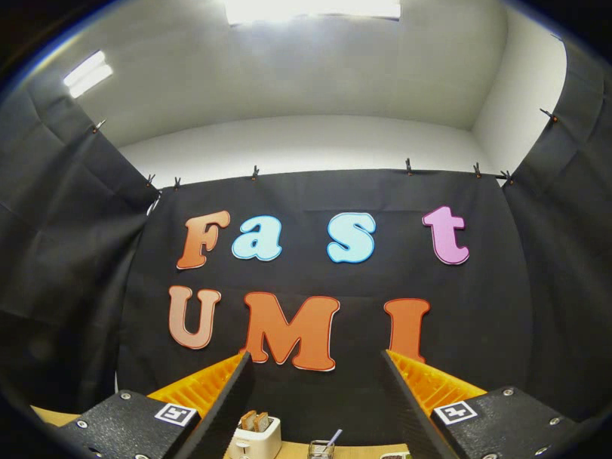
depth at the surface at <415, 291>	0.719 m
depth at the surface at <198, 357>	0.730 m
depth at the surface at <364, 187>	0.999 m
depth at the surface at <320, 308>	0.743 m
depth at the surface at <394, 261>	0.791 m
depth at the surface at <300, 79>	1.731 m
